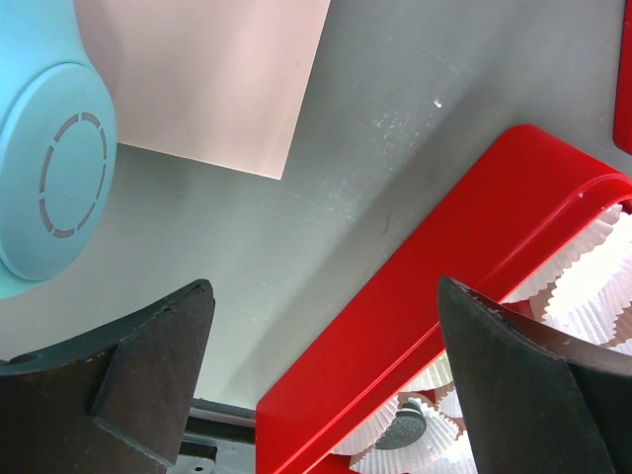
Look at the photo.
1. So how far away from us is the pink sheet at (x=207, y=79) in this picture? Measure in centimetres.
13.4cm
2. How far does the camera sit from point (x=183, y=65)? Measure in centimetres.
13.1cm
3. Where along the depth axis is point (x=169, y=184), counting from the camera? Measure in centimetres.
17.0cm
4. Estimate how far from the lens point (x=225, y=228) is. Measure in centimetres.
18.5cm
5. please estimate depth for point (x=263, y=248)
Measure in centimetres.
19.4cm
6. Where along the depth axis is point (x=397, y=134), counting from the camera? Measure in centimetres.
17.0cm
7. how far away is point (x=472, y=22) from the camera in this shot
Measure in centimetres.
14.8cm
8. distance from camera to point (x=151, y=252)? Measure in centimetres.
18.7cm
